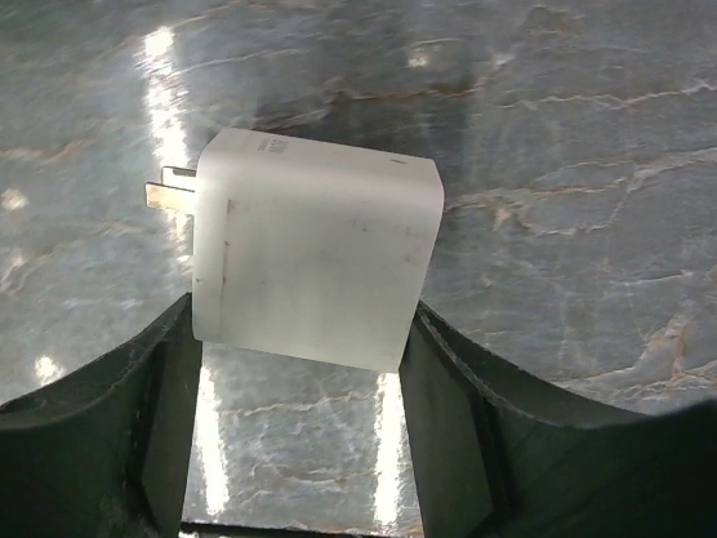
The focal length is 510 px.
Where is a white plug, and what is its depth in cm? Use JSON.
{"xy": [315, 234], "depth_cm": 11.6}
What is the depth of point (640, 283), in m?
0.160
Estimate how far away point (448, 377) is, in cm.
9.2
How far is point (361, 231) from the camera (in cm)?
11.5
